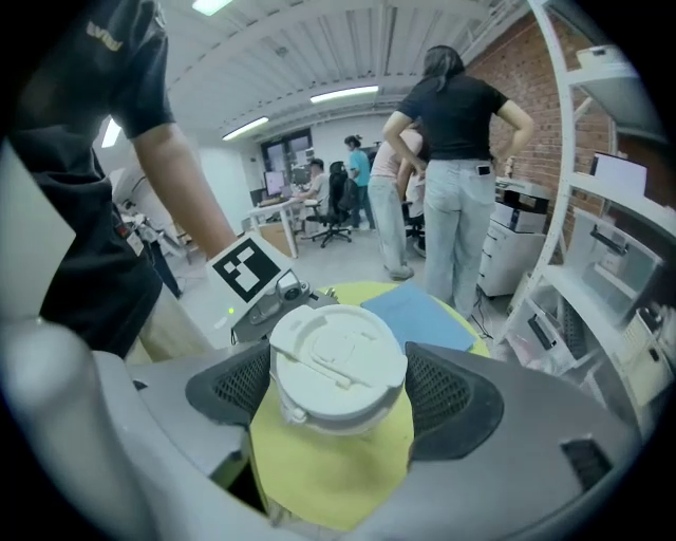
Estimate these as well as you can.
> which is deeper the point at (378, 341) or the point at (338, 260)
The point at (338, 260)
> Distance between the point at (302, 239) and the point at (338, 260) please
In m, please.
1.12 meters
> Not the pixel distance, the real one: how far is the point at (370, 123) from the point at (418, 347) in m?
5.62 meters
> The point at (203, 159) is it farther from camera than the point at (410, 347)? Return a boolean.
True
> If I drew a straight line from the point at (378, 341) to the point at (410, 347), how long would it be in m?
0.02 meters
> Find the distance between the point at (418, 347) and the camera. In m, please.
0.07 meters
